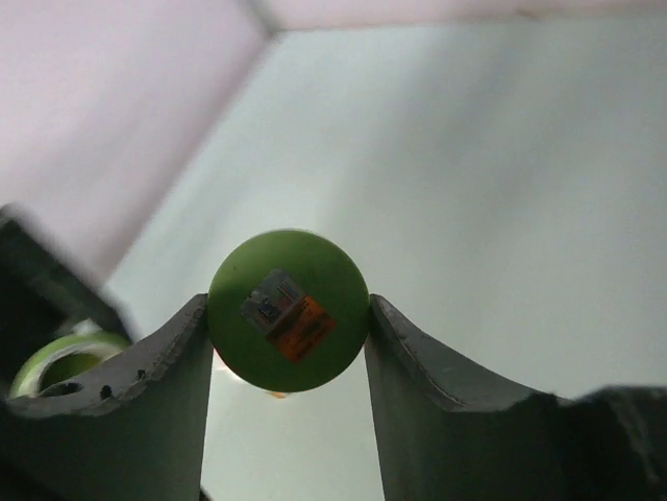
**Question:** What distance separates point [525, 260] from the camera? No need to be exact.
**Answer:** Approximately 45 cm.

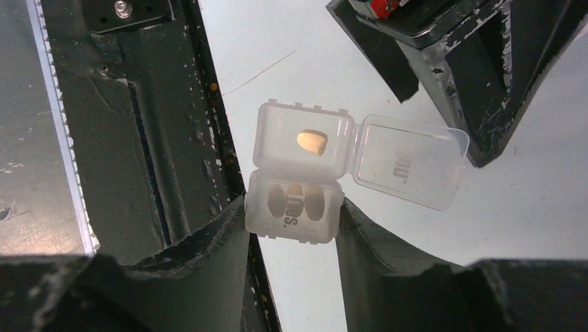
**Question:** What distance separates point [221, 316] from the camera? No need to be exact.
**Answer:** Approximately 9 cm.

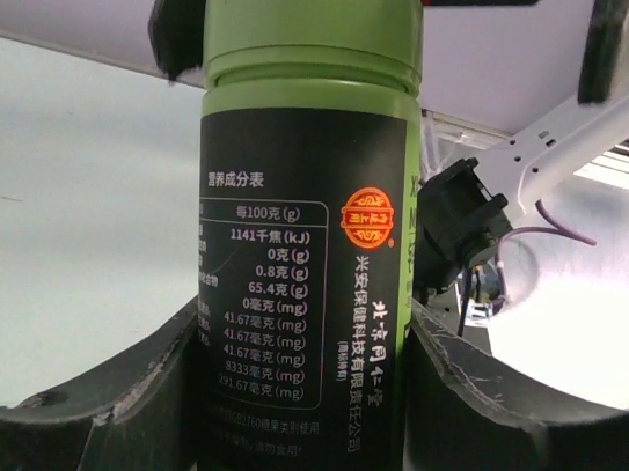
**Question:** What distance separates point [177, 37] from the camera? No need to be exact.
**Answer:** Approximately 12 cm.

